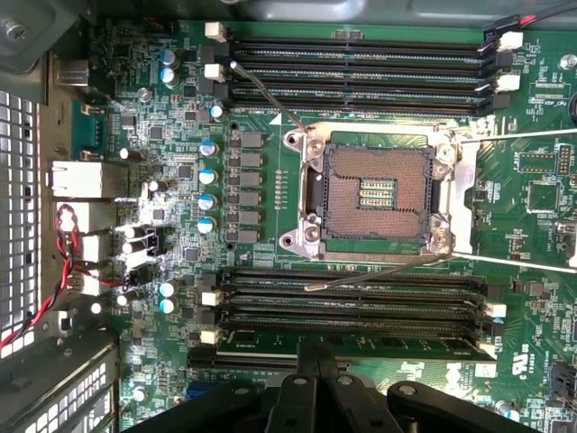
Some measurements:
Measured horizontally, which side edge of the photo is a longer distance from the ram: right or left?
left
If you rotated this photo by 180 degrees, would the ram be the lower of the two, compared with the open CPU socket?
no
